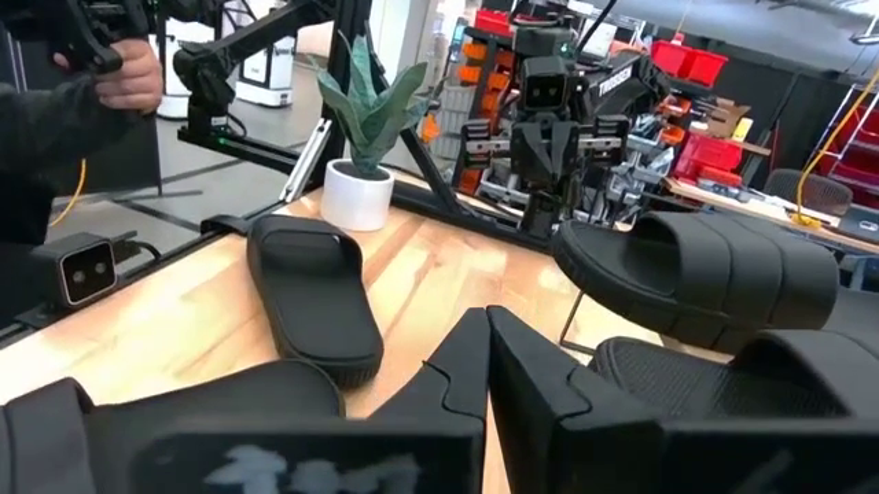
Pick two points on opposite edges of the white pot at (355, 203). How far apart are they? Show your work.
Actual span ≈ 8.8 cm
Edge pixels: (324, 190), (389, 201)
Span in the image = √((389 - 324)² + (201 - 190)²) = 66 px
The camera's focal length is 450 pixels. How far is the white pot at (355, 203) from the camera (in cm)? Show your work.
Distance = focal length · actual span / span in the image = 450 · 8.8 / 66 = 60.0 cm
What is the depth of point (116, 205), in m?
1.98
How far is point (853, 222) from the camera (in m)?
1.80
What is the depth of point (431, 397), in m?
0.06
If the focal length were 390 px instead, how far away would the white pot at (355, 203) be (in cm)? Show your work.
Distance = focal length · actual span / span in the image = 390 · 8.8 / 66 = 52.0 cm
